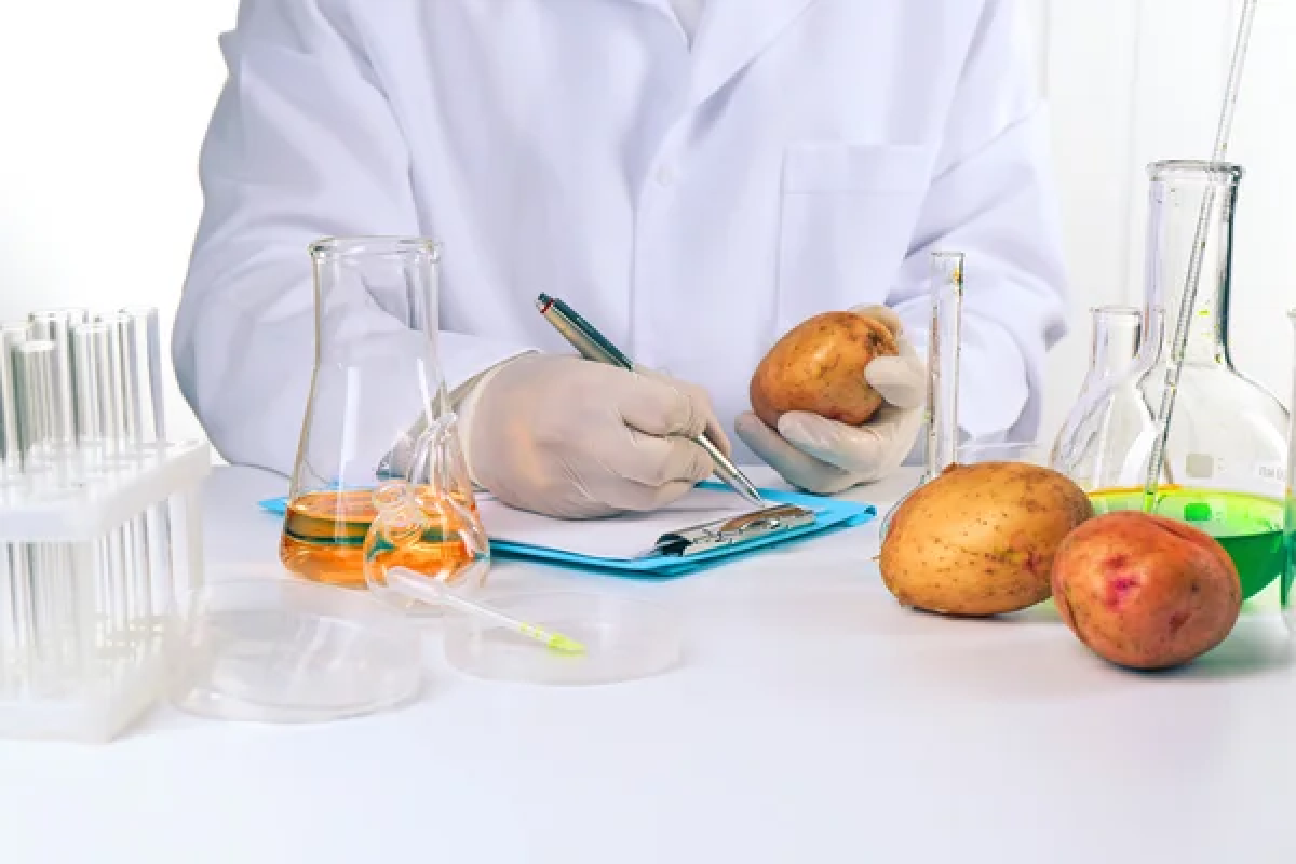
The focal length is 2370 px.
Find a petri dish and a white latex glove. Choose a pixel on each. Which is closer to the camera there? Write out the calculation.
Petri dish: pixel (290, 653), depth ≈ 92.5 cm
White latex glove: pixel (586, 437), depth ≈ 113.2 cm
Depths: 92.5 < 113.2
Closer: petri dish
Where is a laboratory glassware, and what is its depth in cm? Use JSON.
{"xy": [1208, 394], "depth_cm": 99.3}
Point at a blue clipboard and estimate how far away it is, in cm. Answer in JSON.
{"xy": [685, 538], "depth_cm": 108.3}
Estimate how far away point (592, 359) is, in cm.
119.6
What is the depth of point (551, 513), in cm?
116.1
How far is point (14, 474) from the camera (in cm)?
88.2
